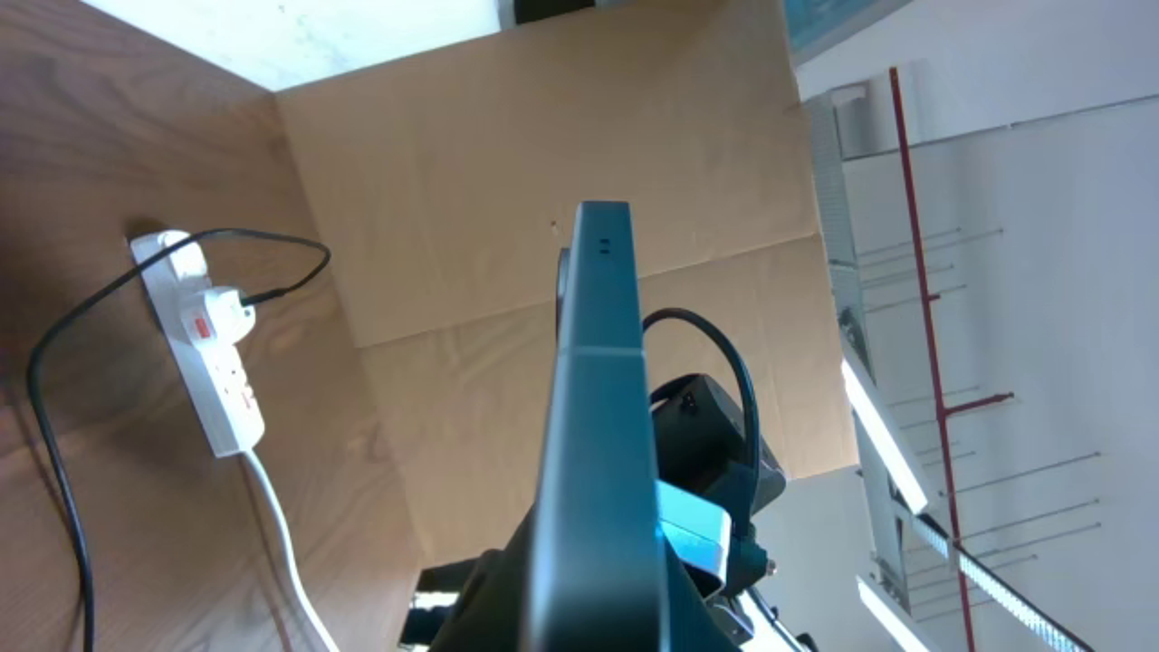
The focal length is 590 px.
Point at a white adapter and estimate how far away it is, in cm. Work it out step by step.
Position in the image: (203, 316)
Endpoints: (179, 250), (258, 441)
Size in the image = sqrt((258 - 179)^2 + (441 - 250)^2) = 207 px
Actual size ≈ 18.7 cm
Distance = focal length * actual size / size in the image = 590 * 18.7 / 207 = 53.3 cm
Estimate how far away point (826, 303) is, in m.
0.967
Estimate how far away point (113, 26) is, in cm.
54.1
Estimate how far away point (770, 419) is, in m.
1.002
